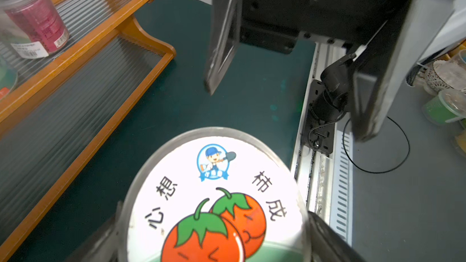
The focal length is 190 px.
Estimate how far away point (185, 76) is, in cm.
49.6
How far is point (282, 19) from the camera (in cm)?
15.2
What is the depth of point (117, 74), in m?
0.470
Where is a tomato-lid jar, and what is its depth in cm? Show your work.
Pixel: (212, 221)
Edges: (122, 208), (305, 208)
Apparent size = 305 - 122 = 183 px
True size ≈ 7.5 cm
Distance = focal length * true size / apparent size = 190 * 7.5 / 183 = 7.8 cm
